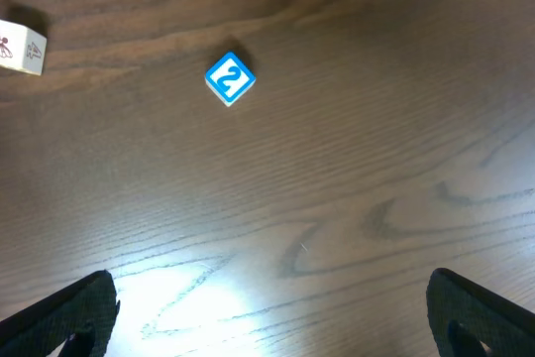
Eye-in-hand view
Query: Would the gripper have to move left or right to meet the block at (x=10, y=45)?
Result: left
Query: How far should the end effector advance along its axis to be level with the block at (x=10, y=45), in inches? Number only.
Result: 6.9
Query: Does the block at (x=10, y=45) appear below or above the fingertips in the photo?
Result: above
